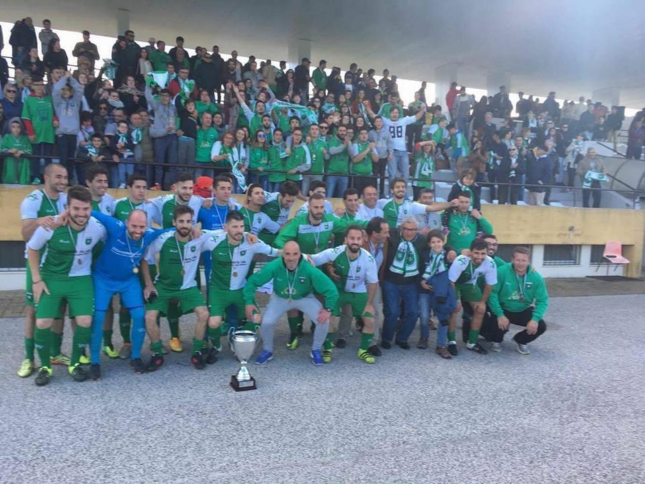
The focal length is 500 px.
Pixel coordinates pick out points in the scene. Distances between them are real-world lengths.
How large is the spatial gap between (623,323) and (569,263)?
5.86m

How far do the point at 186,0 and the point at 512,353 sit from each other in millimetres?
12350

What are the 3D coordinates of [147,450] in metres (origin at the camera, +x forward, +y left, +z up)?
(3.67, 1.28, -1.52)

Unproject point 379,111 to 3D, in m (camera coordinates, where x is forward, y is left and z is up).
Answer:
(12.96, -1.47, 3.36)

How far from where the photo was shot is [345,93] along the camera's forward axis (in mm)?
13656

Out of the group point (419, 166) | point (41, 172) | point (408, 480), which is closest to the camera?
point (408, 480)

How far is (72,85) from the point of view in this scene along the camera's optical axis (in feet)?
29.8

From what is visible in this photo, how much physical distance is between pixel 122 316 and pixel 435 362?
12.2 feet

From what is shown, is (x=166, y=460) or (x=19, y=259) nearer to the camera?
(x=166, y=460)

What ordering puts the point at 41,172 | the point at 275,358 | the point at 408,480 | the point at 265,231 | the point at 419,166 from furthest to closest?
1. the point at 419,166
2. the point at 41,172
3. the point at 265,231
4. the point at 275,358
5. the point at 408,480

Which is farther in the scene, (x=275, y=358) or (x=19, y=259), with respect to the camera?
(x=19, y=259)

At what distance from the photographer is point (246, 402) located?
4590 mm

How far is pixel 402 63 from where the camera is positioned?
769 inches

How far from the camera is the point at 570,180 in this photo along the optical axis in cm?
1520

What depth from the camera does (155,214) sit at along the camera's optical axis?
6305 mm

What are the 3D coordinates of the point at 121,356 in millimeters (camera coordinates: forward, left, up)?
(5770, 2310, -1319)

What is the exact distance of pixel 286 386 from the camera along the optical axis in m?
5.04

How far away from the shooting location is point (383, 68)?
20422mm

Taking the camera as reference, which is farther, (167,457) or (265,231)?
(265,231)

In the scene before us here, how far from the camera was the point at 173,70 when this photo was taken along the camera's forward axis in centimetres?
1105

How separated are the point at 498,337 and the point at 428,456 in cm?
327

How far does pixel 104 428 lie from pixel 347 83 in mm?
11935

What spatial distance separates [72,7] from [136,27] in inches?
80.4
